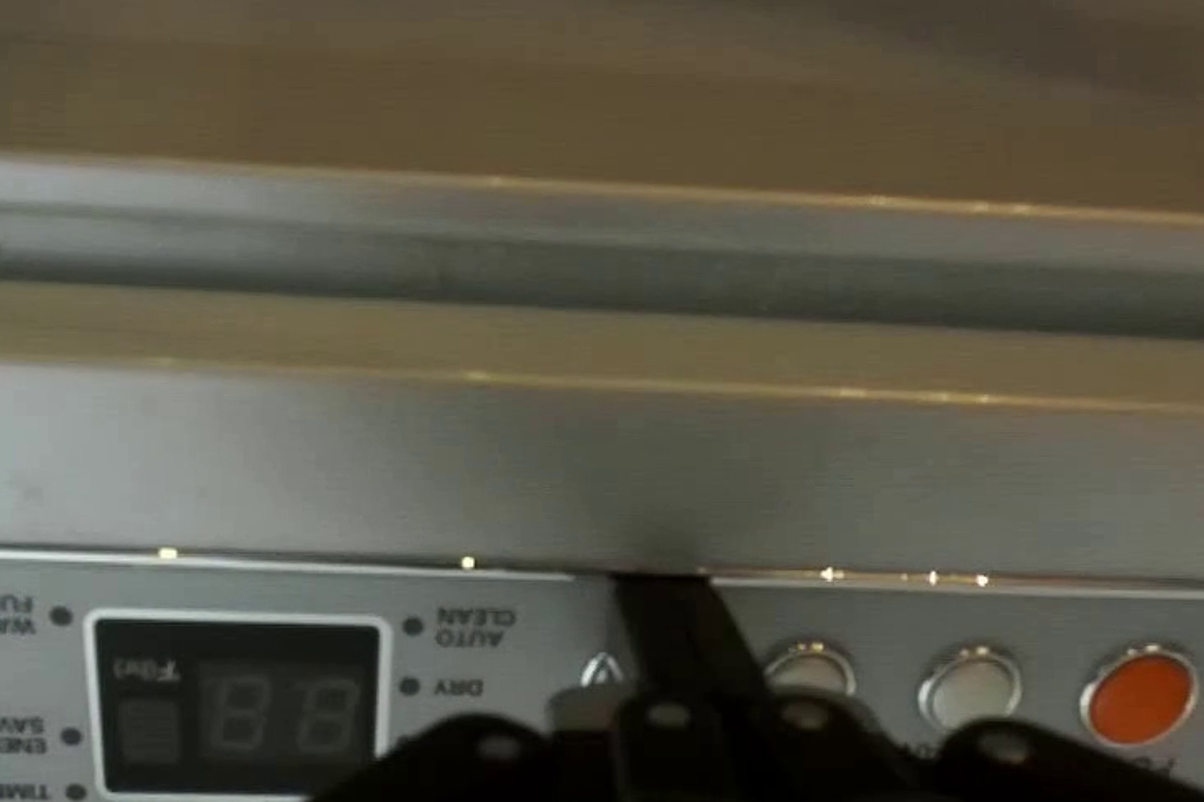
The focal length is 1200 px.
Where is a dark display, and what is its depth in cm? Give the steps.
Position in the image: (232, 700)
Edges: (101, 707), (375, 707)
Size in the image = 375 - 101 = 274 px
Physical size ≈ 3.9 cm
Distance from the camera = focal length × physical size / size in the image = 1200 × 3.9 / 274 = 17.1 cm
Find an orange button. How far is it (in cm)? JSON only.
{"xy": [1137, 700], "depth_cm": 18.2}
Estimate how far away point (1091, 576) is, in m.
0.173
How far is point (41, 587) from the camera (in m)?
0.165
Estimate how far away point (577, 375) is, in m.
0.158
